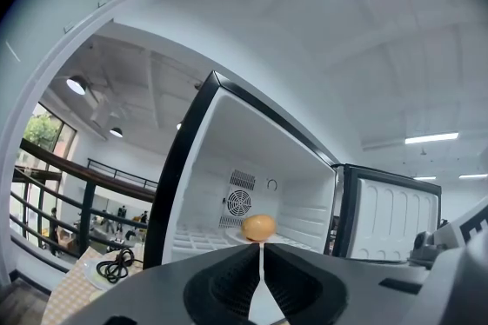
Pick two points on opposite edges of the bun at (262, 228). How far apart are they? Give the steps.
Physical span: about 8.0 cm
Edge pixels: (241, 228), (275, 228)
Span in the image = 275 - 241 = 34 px
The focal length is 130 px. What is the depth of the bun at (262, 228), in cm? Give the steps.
Depth = focal length * physical span / span in the image = 130 * 8.0 / 34 = 30.6 cm
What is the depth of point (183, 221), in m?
0.31
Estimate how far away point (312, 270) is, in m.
0.06
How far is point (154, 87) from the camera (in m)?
1.69
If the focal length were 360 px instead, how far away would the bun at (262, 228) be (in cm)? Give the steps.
Depth = focal length * physical span / span in the image = 360 * 8.0 / 34 = 84.7 cm
